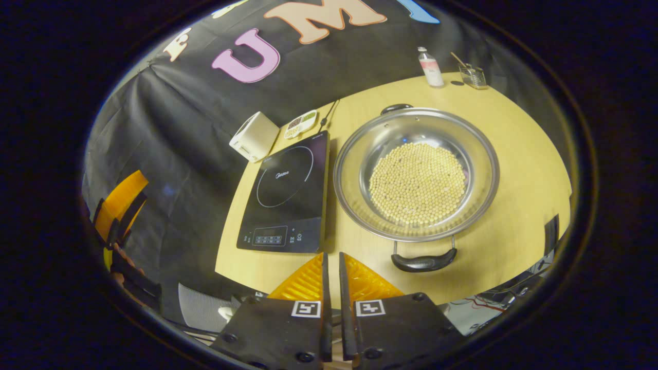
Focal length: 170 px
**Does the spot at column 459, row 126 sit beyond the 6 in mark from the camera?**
yep

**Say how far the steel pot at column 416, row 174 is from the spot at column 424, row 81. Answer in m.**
0.508 m

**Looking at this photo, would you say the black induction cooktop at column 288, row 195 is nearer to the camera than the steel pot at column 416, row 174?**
nope

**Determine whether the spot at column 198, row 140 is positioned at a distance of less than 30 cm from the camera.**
nope

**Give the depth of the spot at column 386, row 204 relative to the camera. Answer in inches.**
11.2 in

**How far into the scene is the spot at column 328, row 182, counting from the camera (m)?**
0.388 m

